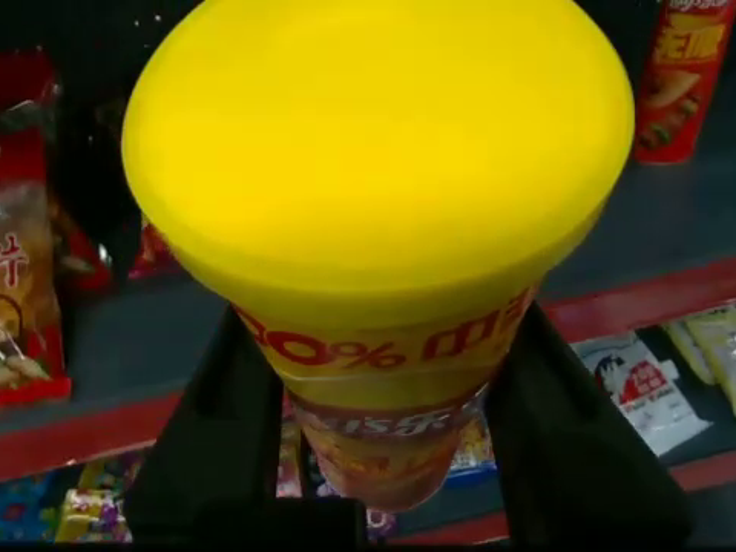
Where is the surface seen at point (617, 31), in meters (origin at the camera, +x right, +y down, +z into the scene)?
(0.296, -0.292, 0.616)

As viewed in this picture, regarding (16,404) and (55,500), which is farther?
(55,500)

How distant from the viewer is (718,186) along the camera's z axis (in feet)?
1.612

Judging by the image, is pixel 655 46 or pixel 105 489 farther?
pixel 105 489

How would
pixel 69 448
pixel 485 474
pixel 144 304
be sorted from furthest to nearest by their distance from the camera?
pixel 485 474
pixel 144 304
pixel 69 448

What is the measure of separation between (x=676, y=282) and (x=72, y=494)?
2.891 ft

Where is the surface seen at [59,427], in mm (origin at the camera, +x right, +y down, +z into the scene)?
(-258, 126, 398)

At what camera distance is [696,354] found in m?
0.827

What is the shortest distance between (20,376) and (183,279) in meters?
0.170

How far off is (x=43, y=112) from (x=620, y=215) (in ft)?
1.959

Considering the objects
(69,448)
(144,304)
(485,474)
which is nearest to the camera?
(69,448)

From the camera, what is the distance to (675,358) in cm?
83.2

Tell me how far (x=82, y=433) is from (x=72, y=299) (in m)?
0.178

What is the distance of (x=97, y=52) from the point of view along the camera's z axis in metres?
0.525

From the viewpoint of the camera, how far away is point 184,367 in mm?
419

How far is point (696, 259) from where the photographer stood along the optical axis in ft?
1.377

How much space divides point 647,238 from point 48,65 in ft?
2.030

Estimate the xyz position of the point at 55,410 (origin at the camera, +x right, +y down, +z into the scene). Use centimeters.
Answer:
(-26.7, 11.5, 40.6)

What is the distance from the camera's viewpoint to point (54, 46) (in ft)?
1.686

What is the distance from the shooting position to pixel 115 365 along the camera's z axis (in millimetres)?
434

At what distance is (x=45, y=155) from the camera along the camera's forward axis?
19.45 inches

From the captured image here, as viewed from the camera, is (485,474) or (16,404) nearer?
(16,404)

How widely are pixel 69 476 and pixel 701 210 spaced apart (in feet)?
3.133
